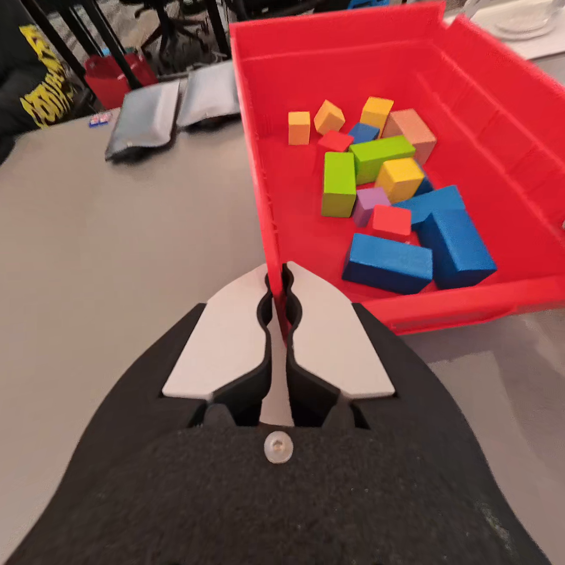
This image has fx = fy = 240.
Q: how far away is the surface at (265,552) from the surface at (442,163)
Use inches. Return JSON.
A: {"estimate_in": 12.5}
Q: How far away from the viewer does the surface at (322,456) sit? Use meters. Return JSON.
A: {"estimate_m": 0.048}
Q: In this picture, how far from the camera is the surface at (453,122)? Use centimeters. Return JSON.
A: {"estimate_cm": 23.0}
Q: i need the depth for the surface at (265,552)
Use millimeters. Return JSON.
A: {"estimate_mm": 37}
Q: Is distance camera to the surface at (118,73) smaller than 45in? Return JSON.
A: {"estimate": false}
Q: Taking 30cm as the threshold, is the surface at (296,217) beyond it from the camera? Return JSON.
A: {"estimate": false}
